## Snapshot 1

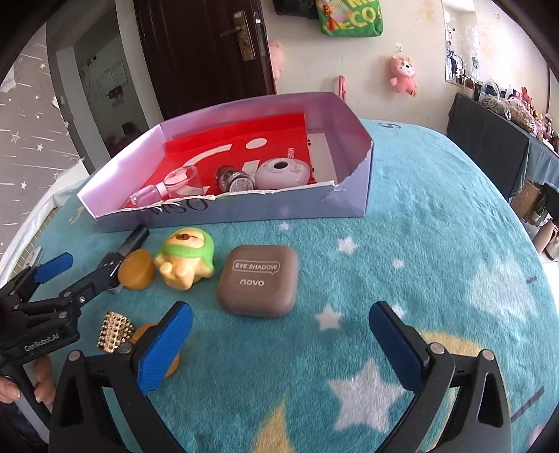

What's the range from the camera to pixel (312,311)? roughly 124 millimeters
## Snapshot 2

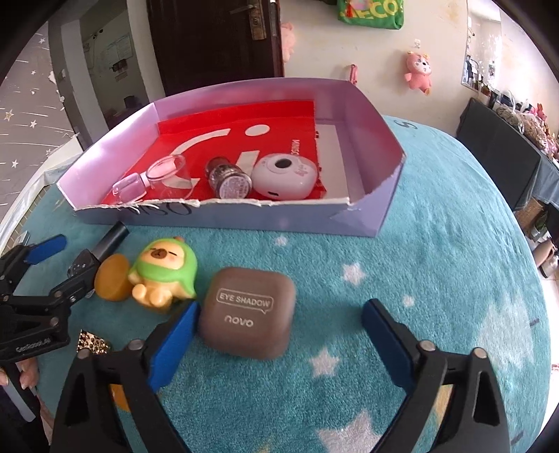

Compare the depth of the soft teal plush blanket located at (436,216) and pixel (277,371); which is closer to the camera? pixel (277,371)
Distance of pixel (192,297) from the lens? roughly 113 millimeters
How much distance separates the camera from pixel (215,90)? roughly 245 millimeters
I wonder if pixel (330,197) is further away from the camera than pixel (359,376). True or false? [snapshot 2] true
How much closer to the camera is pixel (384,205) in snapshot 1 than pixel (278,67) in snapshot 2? 504 millimeters
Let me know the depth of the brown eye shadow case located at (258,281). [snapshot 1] roughly 124 millimeters
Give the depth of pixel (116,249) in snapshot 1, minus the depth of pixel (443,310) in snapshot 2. 88 millimeters
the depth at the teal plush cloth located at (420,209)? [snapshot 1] roughly 168 millimeters
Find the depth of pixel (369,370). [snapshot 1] roughly 94 millimeters
